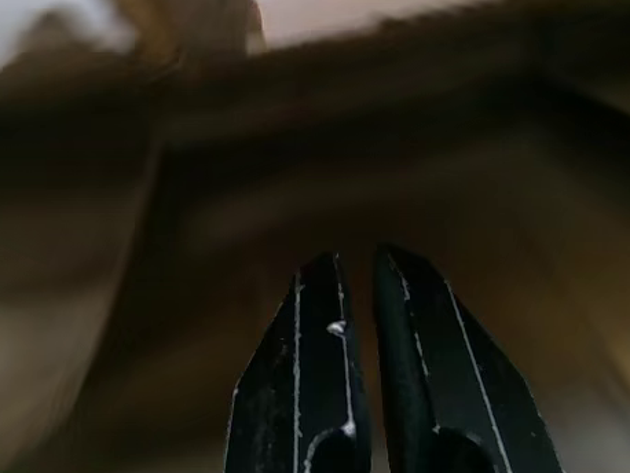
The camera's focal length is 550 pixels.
[request] What's the camera depth reading for the surface at [396, 290] in cm?
[reply] 7.7 cm
[request] If I'm looking through this camera, how far away is the surface at [457, 325] in cm?
[reply] 7.3 cm
[request] What distance is the surface at [325, 263] from the camera at in cm?
[reply] 8.4 cm
[request] Estimate the camera's range to the surface at [403, 384]. In cm, please.
[reply] 6.7 cm
[request] What distance is the surface at [432, 274] from the camera at in cm?
[reply] 8.4 cm
